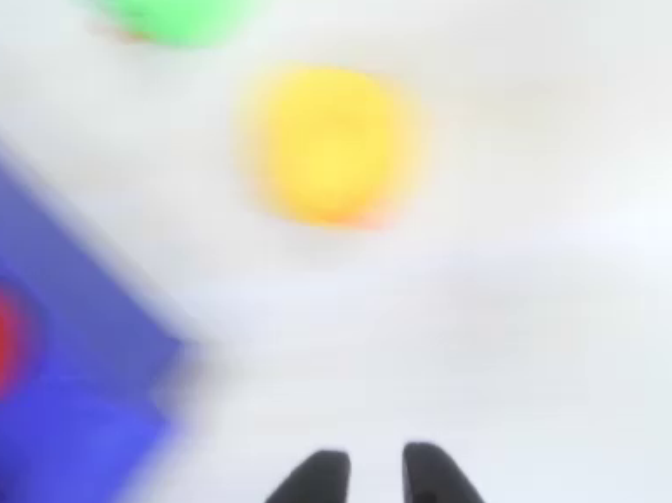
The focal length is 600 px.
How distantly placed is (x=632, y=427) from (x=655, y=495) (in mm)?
21

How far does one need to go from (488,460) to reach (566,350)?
0.147 ft

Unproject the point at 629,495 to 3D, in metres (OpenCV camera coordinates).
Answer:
(0.091, 0.076, 0.192)

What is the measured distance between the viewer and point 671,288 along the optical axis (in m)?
0.199

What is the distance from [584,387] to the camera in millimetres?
201

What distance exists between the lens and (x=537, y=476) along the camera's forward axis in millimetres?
200

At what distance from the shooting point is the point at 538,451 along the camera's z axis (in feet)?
0.660

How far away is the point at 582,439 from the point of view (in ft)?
0.652

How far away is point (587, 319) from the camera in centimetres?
20.5

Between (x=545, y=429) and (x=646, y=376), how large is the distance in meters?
0.035

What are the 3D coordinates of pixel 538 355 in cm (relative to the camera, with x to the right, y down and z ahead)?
(6.7, 3.5, 20.7)

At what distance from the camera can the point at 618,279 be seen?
0.204 meters

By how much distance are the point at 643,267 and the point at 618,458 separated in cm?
6.1

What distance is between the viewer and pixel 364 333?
0.223 metres

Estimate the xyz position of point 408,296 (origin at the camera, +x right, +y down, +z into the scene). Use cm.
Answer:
(2.6, 1.7, 22.1)

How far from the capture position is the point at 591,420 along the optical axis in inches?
7.84
